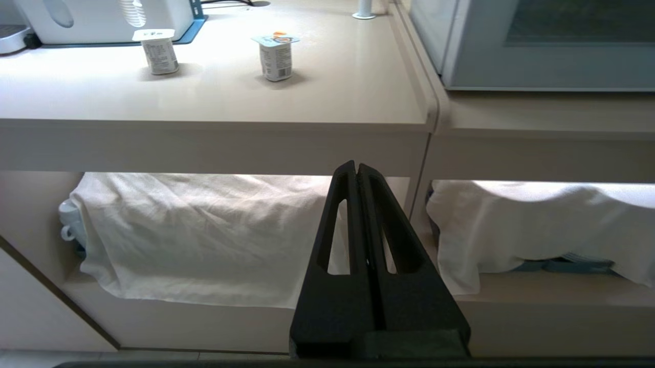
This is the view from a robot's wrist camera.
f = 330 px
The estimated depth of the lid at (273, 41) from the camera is 0.516 m.
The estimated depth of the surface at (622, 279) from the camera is 0.843 m.
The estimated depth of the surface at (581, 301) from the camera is 0.804 m.
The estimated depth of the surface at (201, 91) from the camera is 0.528 m.
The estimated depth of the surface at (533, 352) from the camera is 0.970 m.
